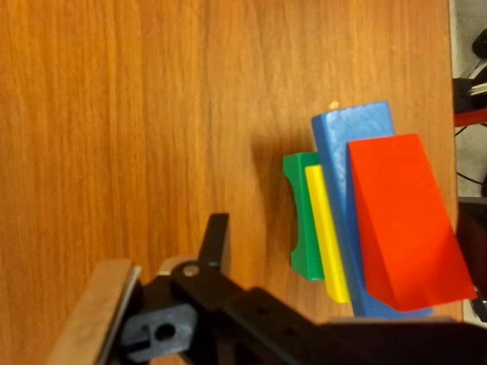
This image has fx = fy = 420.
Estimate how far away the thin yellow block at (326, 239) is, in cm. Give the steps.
Actual size ≈ 6.3 cm
Endpoints: (310, 165), (340, 303)
Size in pixels = √((340 − 310)² + (303 − 165)²) = 141 px
Distance from the camera = focal length × actual size ÷ size in pixels = 420 × 6.3 ÷ 141 = 18.8 cm
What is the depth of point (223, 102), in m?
0.22
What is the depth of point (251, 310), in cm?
9.0
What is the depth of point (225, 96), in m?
0.22
